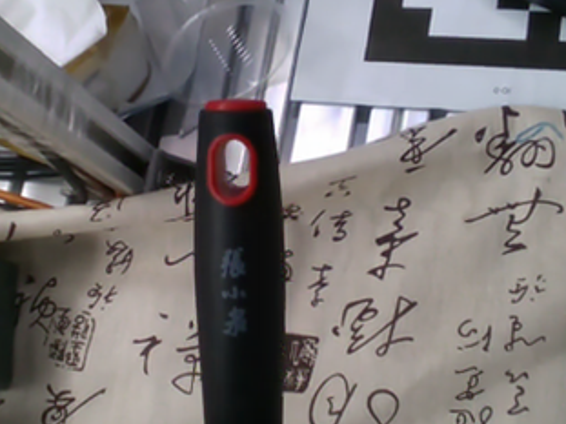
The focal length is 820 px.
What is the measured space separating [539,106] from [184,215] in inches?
7.40

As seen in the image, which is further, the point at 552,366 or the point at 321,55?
the point at 321,55

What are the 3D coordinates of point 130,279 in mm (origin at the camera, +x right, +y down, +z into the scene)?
(-85, 38, 455)

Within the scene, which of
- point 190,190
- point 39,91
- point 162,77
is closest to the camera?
point 39,91

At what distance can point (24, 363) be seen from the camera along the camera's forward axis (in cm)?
45.7

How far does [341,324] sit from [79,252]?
0.518ft

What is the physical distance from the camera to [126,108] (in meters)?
0.452

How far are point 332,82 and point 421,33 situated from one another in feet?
0.181

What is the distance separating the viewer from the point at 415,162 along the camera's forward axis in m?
0.419

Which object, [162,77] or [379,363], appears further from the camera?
[162,77]

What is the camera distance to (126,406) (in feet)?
1.428

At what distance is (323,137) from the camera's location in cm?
45.6

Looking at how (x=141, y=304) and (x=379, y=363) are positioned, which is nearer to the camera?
(x=379, y=363)

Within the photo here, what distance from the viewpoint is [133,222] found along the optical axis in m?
0.426

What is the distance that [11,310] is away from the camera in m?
0.463

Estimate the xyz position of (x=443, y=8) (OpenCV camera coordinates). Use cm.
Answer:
(8.8, -11.2, 45.8)

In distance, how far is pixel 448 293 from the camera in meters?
0.410

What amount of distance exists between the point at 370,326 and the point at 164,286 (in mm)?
115

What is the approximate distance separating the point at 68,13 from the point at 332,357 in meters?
0.216

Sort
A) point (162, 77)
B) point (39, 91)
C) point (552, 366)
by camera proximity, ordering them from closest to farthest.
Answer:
point (39, 91) < point (552, 366) < point (162, 77)

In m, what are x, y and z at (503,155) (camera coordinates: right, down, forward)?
(0.112, -0.029, 0.423)

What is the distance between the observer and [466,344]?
1.304 feet

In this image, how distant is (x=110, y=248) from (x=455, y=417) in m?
0.208
